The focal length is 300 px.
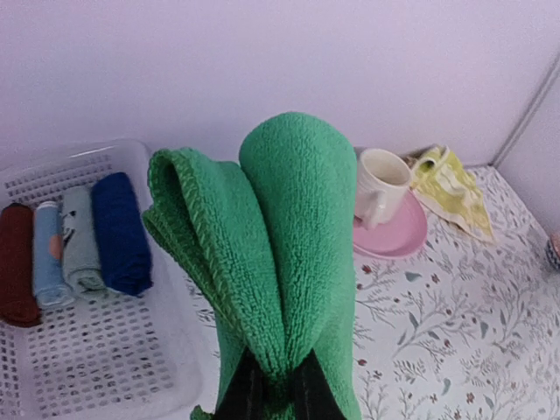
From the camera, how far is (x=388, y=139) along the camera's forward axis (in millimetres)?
533

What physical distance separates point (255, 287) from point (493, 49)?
639mm

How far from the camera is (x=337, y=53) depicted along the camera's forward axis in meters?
0.37

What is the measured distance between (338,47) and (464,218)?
40.4cm

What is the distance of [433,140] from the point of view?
1.911 ft

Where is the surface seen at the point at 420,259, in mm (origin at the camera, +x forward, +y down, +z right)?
(450, 89, 236)

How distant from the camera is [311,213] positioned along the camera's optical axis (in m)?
0.10

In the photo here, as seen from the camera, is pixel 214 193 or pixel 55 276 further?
pixel 55 276

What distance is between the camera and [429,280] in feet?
1.40

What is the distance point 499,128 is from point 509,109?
6.2 centimetres

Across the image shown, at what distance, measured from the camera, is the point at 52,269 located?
0.885 ft

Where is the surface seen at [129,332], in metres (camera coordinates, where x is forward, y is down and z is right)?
(0.297, 0.148, -0.173)

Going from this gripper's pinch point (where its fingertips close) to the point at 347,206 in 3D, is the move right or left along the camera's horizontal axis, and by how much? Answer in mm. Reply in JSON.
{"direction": "right", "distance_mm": 25}

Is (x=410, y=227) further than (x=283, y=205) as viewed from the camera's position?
Yes

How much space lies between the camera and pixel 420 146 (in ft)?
1.91

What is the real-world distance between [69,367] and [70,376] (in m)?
0.01

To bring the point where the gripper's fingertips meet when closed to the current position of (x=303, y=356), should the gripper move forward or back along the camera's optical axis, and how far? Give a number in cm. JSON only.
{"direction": "back", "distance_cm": 1.7}

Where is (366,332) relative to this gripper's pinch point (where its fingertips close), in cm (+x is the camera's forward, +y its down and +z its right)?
(26.1, 11.3, 11.5)

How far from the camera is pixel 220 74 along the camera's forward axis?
340 millimetres

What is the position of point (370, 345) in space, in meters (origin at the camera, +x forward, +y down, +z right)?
(0.343, 0.179, 0.120)

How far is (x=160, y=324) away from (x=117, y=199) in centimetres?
16.0

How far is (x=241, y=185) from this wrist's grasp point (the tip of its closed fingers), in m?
0.06

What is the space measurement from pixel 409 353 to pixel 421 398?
0.07 m

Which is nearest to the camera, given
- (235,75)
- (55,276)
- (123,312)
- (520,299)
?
(55,276)

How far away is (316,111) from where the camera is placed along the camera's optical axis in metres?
0.43

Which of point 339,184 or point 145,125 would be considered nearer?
point 339,184

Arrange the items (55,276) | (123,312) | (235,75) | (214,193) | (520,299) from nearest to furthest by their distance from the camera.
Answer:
(214,193) < (55,276) < (123,312) < (235,75) < (520,299)
